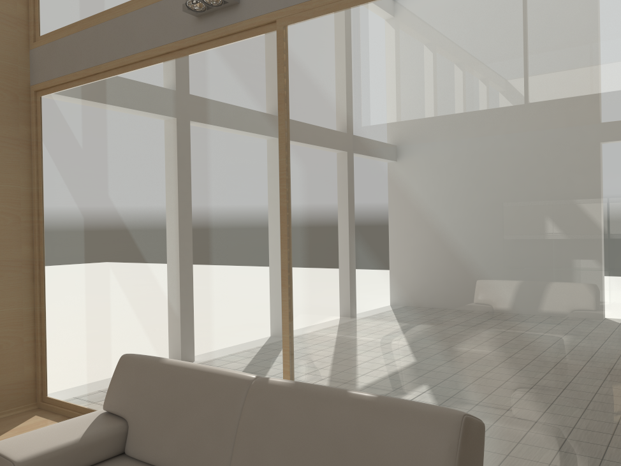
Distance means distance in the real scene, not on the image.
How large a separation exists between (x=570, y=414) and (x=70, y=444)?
82.8 inches

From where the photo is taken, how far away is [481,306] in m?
2.57

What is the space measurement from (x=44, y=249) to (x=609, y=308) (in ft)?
13.7

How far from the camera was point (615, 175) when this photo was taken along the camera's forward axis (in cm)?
226

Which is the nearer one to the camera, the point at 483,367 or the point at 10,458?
the point at 10,458

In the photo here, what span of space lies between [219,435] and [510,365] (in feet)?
4.24

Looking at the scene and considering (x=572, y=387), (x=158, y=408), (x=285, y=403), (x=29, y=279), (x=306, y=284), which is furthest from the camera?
(x=29, y=279)

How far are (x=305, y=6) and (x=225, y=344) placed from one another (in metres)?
2.05

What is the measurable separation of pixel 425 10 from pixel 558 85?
0.74 meters

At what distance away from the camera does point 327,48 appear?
9.92 feet

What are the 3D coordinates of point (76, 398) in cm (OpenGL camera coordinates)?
(-184, -130, -444)

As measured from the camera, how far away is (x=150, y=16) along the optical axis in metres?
3.83

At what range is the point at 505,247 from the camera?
2.50m

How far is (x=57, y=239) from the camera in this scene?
4.57 m

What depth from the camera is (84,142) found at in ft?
14.2

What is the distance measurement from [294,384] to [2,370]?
11.0 feet

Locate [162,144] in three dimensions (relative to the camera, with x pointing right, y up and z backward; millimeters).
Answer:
(-1006, 601, -3825)

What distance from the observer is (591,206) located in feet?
7.58

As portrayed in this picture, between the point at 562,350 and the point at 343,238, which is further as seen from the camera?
the point at 343,238

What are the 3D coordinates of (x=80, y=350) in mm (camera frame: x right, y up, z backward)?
(-1797, -917, -4404)

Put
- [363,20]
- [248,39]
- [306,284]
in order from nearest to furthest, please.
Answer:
1. [363,20]
2. [306,284]
3. [248,39]

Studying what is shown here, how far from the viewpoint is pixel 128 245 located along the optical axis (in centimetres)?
405

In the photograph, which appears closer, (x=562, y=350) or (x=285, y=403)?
(x=285, y=403)
